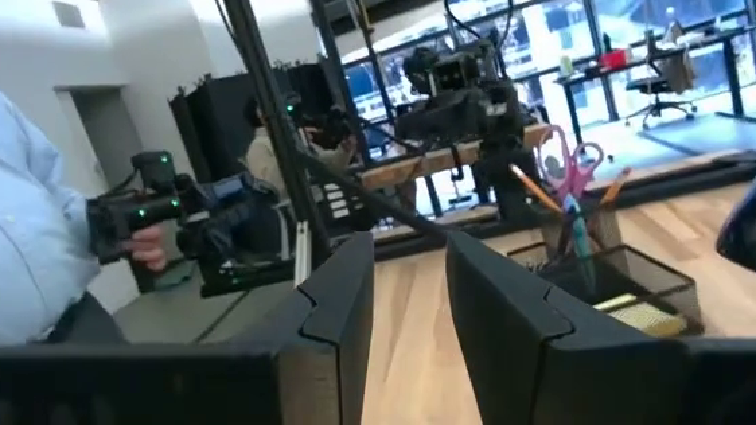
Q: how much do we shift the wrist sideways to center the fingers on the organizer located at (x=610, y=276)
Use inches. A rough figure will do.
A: Roughly 10 in to the right for the organizer located at (x=610, y=276).
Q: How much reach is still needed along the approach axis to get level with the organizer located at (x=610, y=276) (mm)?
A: 311 mm forward.
